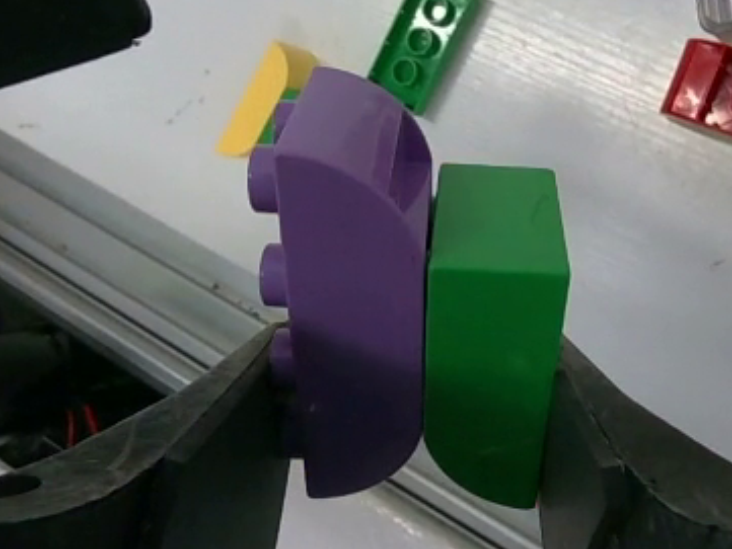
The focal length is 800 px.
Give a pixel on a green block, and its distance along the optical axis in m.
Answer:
[491, 321], 0.110 m

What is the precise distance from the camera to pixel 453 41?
36.4cm

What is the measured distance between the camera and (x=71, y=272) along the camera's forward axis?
502 millimetres

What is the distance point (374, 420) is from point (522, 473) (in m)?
0.025

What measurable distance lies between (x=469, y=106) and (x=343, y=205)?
0.925 feet

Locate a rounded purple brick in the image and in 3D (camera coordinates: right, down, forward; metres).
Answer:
(355, 290), at (-0.001, 0.002, 0.109)

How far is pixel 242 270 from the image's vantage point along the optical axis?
44.2 centimetres

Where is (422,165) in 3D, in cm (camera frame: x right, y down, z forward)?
(0.8, -1.6, 11.5)

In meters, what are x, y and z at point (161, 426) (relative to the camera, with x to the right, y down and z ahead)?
(-0.024, 0.018, 0.098)

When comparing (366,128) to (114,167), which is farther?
(114,167)

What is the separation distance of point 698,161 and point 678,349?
82 mm

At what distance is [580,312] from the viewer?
35.5 centimetres

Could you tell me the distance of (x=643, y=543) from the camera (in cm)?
6.1

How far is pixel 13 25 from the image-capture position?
132 mm

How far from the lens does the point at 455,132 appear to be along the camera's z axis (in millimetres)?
375

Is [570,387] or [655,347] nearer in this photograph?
[570,387]

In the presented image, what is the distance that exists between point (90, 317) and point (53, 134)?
0.113m

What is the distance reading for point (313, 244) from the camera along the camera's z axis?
10.6 cm

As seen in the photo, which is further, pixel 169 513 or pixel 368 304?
pixel 368 304
